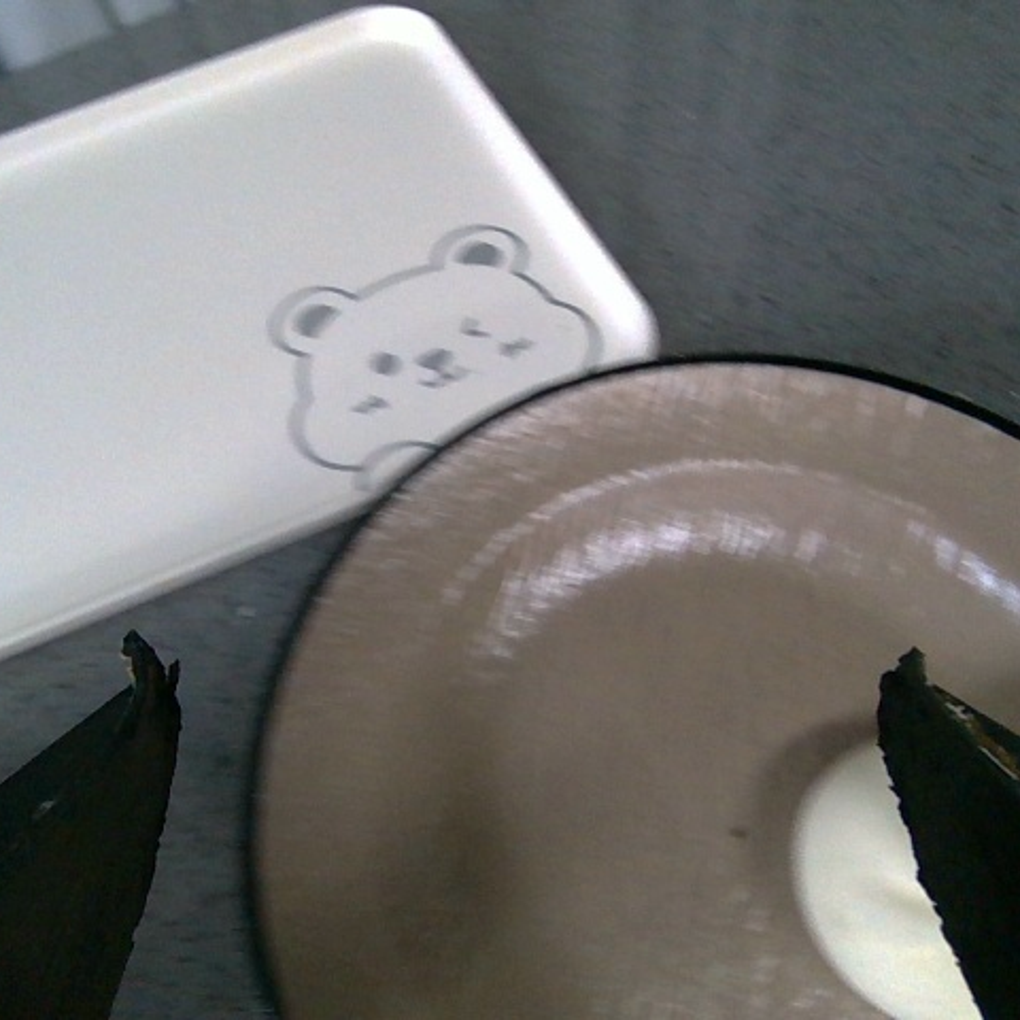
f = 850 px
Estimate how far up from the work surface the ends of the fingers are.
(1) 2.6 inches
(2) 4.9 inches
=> 2
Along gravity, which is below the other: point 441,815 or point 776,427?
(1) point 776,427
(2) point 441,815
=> 2
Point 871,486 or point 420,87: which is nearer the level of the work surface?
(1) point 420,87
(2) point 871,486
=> 1
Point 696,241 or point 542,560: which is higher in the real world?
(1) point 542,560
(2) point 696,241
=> 1
